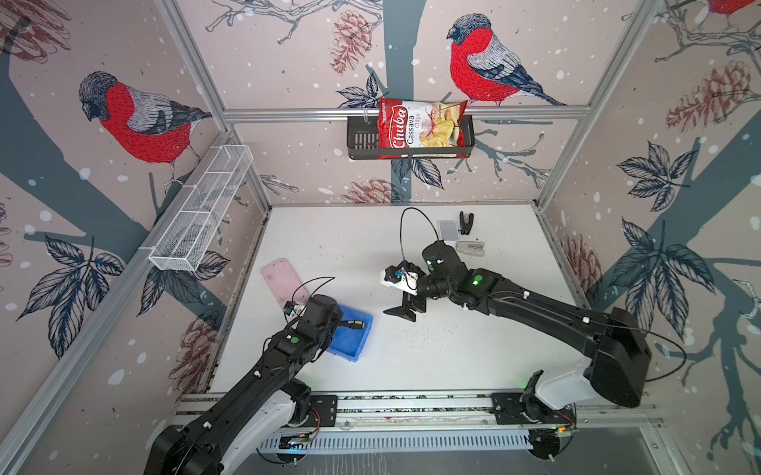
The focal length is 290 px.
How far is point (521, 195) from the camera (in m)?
1.24
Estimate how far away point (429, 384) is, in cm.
81.3
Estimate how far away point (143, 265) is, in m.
0.62
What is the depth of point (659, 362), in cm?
74.0
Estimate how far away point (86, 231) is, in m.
0.55
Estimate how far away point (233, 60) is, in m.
0.83
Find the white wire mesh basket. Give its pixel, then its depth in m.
(202, 202), 0.809 m
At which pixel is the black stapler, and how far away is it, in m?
(465, 227), 1.122 m
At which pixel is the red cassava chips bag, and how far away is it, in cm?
(403, 123), 89.2 cm
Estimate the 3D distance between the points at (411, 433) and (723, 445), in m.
0.66
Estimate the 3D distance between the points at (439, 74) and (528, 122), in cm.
36.4
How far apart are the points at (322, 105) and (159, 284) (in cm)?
69.3
